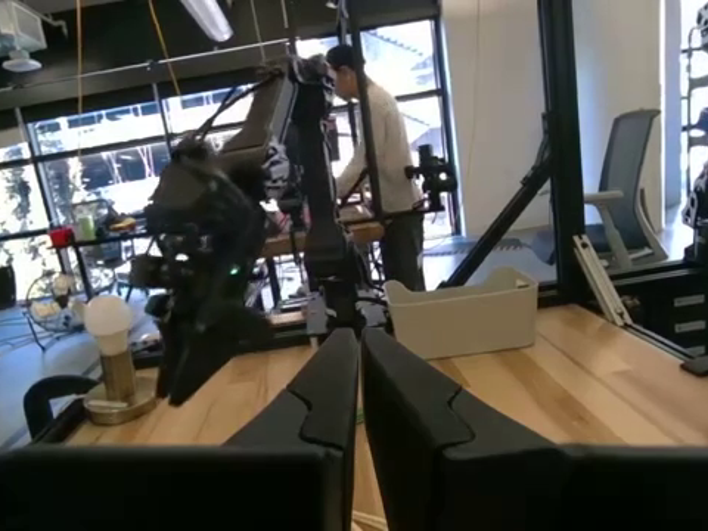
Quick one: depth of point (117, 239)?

approx. 148.3 inches

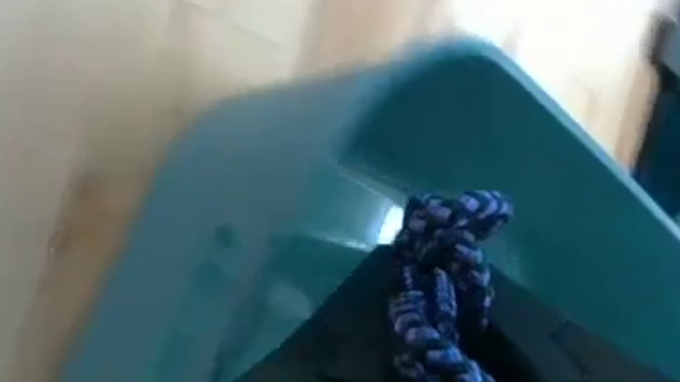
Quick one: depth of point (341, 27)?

approx. 7.0 inches

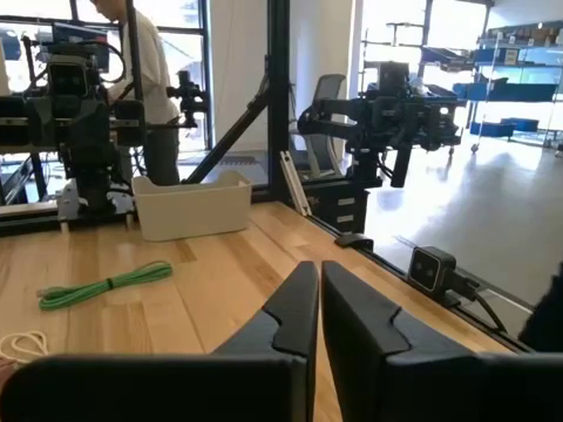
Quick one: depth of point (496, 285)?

approx. 86.6 inches

